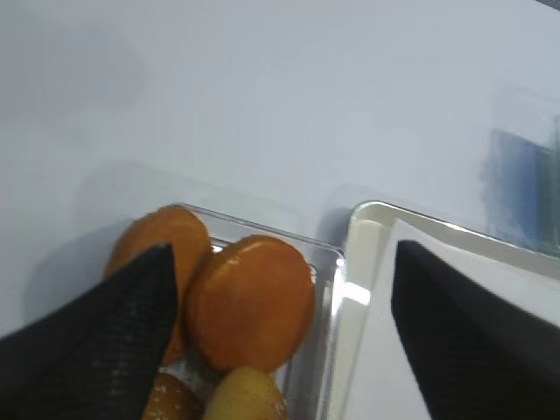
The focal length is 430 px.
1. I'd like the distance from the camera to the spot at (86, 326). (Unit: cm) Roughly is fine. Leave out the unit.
7
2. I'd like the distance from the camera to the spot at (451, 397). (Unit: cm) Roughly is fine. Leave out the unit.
9
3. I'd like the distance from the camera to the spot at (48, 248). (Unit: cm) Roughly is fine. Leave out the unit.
32
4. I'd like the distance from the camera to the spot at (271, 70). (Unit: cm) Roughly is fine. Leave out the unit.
42
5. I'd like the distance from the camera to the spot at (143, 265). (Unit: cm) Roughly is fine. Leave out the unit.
10
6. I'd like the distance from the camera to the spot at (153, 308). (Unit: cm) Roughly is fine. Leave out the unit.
10
